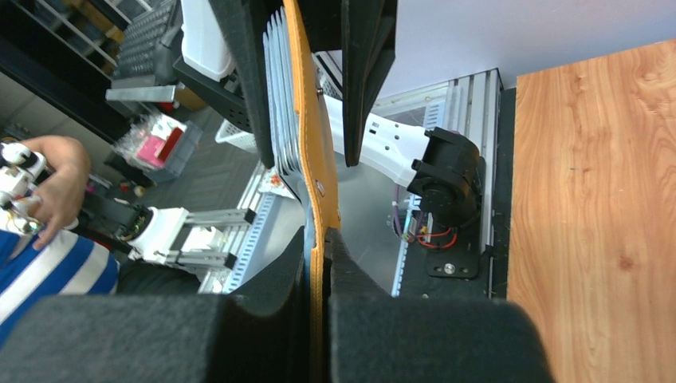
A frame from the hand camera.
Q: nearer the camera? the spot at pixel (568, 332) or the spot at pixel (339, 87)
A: The spot at pixel (568, 332).
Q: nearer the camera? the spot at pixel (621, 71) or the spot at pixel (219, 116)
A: The spot at pixel (621, 71).
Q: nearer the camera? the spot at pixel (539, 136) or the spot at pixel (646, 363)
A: The spot at pixel (646, 363).
